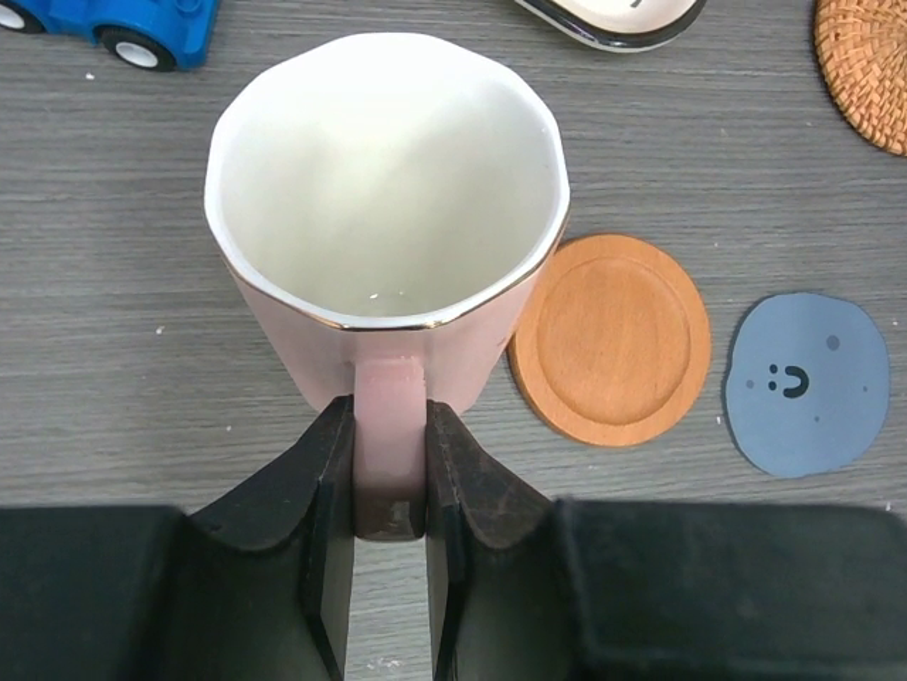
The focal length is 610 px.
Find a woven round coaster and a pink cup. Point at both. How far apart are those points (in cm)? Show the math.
Woven round coaster: pixel (904, 50), depth ≈ 29.0 cm
Pink cup: pixel (387, 183), depth ≈ 16.7 cm
Offset across the image ≈ 26.4 cm
Depth offset = 29.0 - 16.7 = 12.3 cm
Straight-line distance = √(offset across the image² + depth offset²) = √(26.4² + 12.3²) = 29.1 cm
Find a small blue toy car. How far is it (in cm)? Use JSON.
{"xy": [153, 31], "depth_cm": 21.2}
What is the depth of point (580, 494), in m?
0.26
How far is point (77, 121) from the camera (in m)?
0.23
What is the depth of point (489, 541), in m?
0.07
